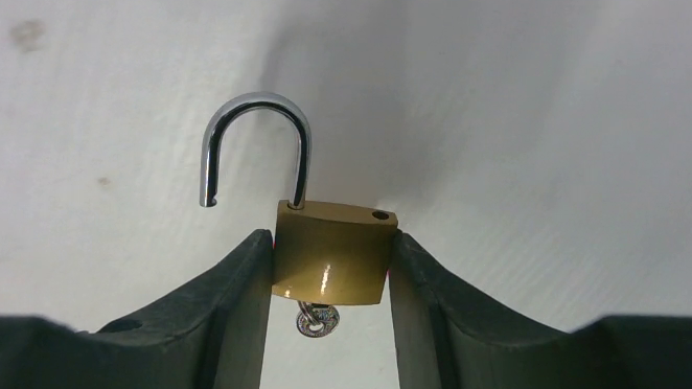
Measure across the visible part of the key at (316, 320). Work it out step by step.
Physical span ≈ 1.4 cm
Edge pixels: (296, 318), (337, 323)
Span in pixels = √((337 − 296)² + (323 − 318)²) = 41 px
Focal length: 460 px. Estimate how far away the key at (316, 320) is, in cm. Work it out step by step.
Distance = focal length × physical span ÷ span in pixels = 460 × 1.4 ÷ 41 = 15.7 cm
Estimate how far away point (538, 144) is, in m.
0.157
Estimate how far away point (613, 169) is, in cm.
16.1
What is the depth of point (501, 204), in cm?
16.7
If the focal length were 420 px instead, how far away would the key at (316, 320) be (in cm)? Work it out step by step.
Distance = focal length × physical span ÷ span in pixels = 420 × 1.4 ÷ 41 = 14.3 cm
